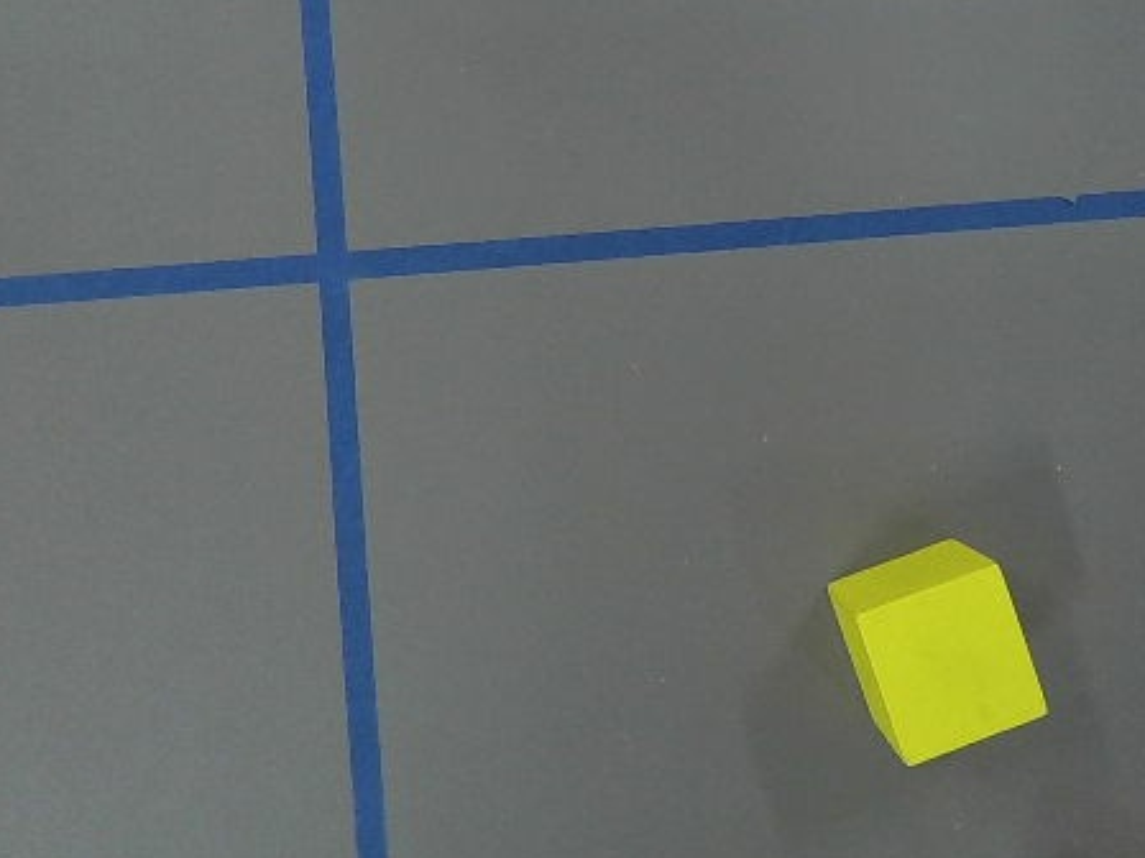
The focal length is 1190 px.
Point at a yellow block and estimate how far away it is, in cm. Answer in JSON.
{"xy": [929, 616], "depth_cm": 37.7}
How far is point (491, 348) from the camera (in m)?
0.417
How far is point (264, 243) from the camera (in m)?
0.412
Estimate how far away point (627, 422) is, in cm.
41.9
